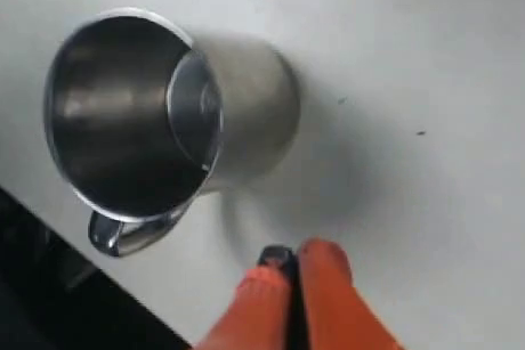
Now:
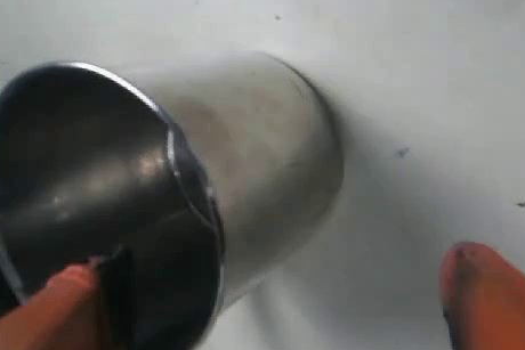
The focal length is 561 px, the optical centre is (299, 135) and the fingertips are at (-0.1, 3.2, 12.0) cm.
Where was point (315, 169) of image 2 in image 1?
[281, 109]
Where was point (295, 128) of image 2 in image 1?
[271, 80]
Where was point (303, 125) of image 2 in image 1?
[275, 80]
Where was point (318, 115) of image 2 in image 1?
[285, 75]
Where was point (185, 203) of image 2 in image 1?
[171, 134]
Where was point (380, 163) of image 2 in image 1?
[327, 109]
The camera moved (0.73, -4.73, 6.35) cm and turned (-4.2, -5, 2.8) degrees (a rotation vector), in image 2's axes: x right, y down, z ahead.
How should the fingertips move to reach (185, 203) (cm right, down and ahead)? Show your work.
In image 1: (171, 134)
Lens distortion: small
With the camera's turn undone = (171, 134) rotated by (4.2, 5, -2.8) degrees = (220, 98)
Parallax in y = 98 - 203 = -105 px
Pixels from centre = 98 - 135 = -37 px
Depth = (focal length * move down - pixels from centre * move ahead) / parallax = (561 * (-4.73) - (-37) * 6.35) / (-105) = (-2653.53 - (-234.95)) / (-105) = -2418.58 / (-105) = 23.0 cm
Right of the camera = (x - centre x) * depth / focal length = (185 - 299) * 23.0 / 561 = -4.7 cm
Down from the camera = (y - centre y) * depth / focal length = (203 - 135) * 23.0 / 561 = 2.8 cm
Offset = (right, down, depth) - fingertips = (-4.7, 2.8, 23.0) - (-0.1, 3.2, 12.0) = (-4.6, -0.4, 11.0) cm
Would closing now pinch that exact spot? no
